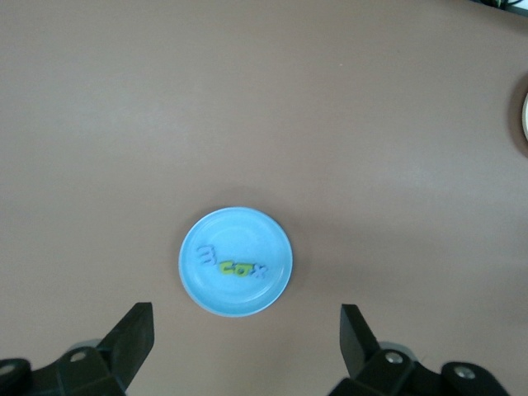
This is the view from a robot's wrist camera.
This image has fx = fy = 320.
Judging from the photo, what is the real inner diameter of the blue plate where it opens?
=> 18.9 cm
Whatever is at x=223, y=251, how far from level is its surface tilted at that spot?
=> 1°
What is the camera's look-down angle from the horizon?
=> 83°
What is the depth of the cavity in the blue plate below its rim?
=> 1.9 cm
